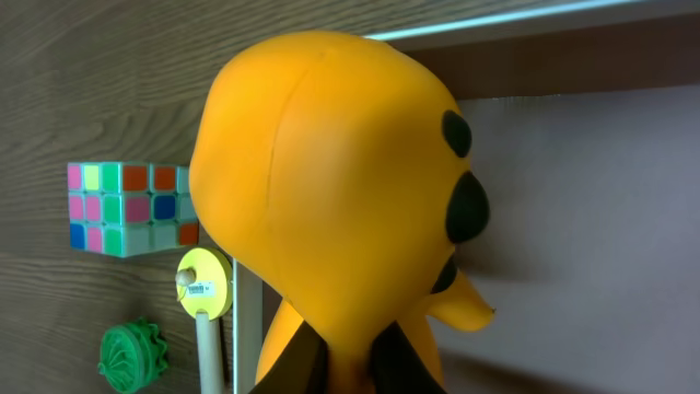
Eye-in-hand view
Operator: Looking at this photo, what's the depth of point <567, 178>, in centimeters? Digits only.
Robot: 15.3
Operator: Give me the range from the camera to point <511, 280>. Report lengths in centimeters. Digits only.
Robot: 16.5
Operator: Tell me how far into the scene point <330, 362> sits, measured from the camera. Report lengths in centimeters. Digits only.
Robot: 7.2
Operator: Check whether point <168, 291> lies at a greater depth than point <342, 171>. Return a boolean.
Robot: true
